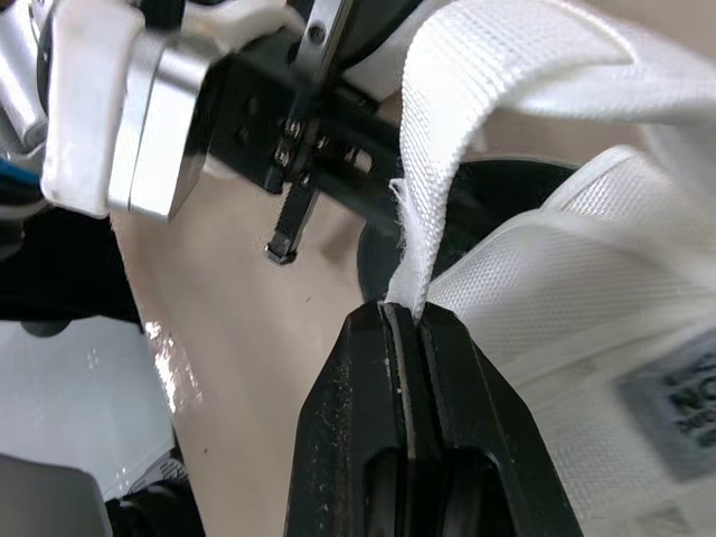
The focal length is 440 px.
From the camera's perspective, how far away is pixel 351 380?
6.5cm

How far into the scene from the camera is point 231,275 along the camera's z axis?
0.810 feet

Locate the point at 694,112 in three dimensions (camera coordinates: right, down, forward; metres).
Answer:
(0.059, -0.028, 0.078)

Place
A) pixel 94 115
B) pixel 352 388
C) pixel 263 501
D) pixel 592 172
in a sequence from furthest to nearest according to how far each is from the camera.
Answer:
pixel 263 501, pixel 592 172, pixel 94 115, pixel 352 388

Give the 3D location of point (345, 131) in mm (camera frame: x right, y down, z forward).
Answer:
(-5, -45, 141)

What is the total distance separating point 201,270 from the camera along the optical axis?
0.260m

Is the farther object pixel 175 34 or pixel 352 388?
pixel 175 34

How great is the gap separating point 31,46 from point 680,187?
0.742 feet

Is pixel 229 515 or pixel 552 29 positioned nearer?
pixel 552 29

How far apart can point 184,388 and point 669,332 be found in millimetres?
238

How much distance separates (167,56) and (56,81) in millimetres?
21

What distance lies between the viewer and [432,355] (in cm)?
7.0

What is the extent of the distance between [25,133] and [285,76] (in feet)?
0.447

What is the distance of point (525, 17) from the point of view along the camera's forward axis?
7.5 centimetres

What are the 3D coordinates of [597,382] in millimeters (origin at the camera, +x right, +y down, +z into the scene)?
(57, 26, 104)

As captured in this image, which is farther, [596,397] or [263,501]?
[263,501]

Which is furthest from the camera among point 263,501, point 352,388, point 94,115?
point 263,501

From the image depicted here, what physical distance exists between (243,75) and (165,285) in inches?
7.30

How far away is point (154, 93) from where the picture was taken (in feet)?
0.299

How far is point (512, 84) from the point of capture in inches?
2.62

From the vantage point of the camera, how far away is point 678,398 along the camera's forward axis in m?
0.095

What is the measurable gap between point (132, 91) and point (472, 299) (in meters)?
0.097

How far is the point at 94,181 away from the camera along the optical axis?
9.6cm
